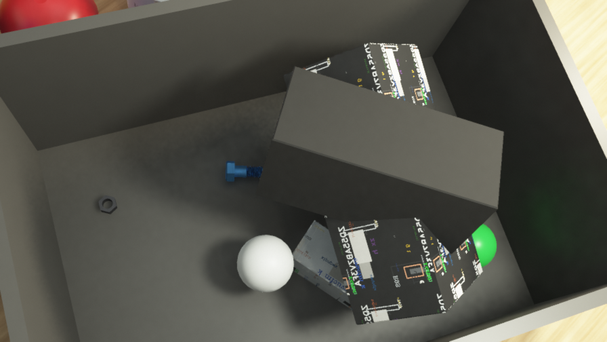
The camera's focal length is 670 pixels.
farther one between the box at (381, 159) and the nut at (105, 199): nut
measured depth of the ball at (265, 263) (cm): 48.6
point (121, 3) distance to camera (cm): 61.0
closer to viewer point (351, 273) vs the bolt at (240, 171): point (351, 273)
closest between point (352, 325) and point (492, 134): point (492, 134)
